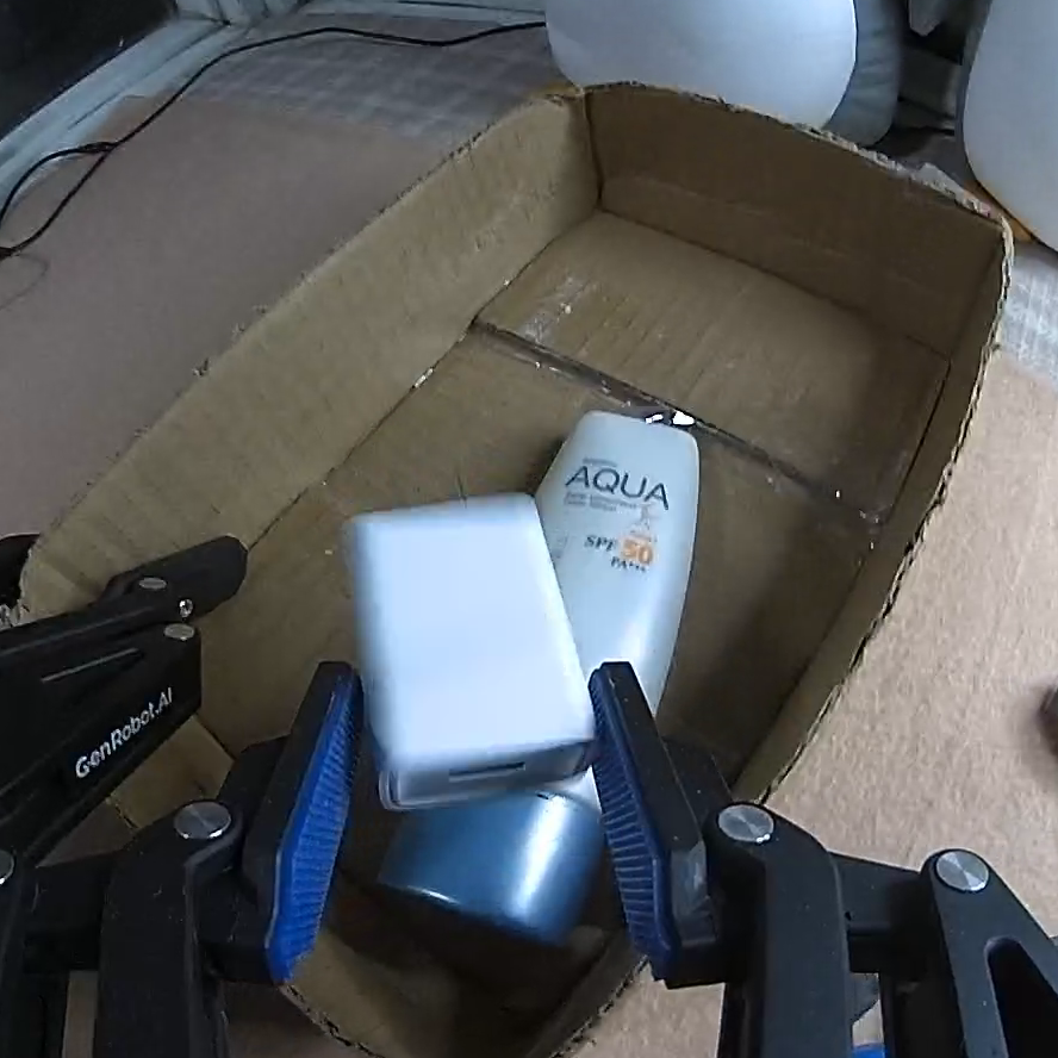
### check: width of the white charger located at (465, 641) < 0.8 inches? (yes/no)
no

### what is distance of the white charger located at (465, 641) to the camera
approximately 4.4 inches

### I'd like the real length of the white charger located at (465, 641), please.
approximately 1.9 inches

### Straight-line distance, the white charger located at (465, 641) to the box located at (617, 248)?
approximately 7.9 inches

